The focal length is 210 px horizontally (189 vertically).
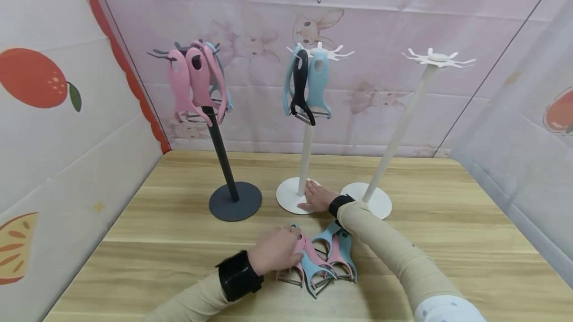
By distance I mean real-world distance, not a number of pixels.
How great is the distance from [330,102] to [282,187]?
31.3 centimetres

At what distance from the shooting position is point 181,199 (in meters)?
0.575

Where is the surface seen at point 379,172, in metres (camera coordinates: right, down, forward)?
(0.210, 0.030, 0.508)

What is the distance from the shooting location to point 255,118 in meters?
0.665

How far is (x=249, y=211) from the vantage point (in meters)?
0.556

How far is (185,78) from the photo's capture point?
0.293m

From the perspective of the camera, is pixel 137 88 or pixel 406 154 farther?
pixel 406 154

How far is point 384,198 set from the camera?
587mm

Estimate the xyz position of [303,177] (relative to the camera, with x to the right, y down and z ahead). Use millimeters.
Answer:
(33, 44, 542)

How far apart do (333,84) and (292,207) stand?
15.36 inches

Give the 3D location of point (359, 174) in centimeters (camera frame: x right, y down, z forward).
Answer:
(21.6, 4.6, 67.7)

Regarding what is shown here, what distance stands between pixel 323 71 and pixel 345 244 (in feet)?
1.301

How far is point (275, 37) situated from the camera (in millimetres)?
509

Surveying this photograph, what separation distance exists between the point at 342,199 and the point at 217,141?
298 millimetres

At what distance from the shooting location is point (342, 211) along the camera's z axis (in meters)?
0.439

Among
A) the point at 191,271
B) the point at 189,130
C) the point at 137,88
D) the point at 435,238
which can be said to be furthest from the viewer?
the point at 189,130

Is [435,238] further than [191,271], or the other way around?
[435,238]

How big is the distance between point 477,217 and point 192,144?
85.8 cm

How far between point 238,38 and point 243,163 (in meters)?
0.385

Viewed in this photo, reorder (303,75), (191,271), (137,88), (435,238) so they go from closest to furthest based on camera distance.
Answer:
(303,75) < (191,271) < (435,238) < (137,88)

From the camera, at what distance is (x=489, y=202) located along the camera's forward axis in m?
0.596

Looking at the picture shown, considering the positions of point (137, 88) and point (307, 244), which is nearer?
point (307, 244)

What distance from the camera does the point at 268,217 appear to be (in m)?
0.545
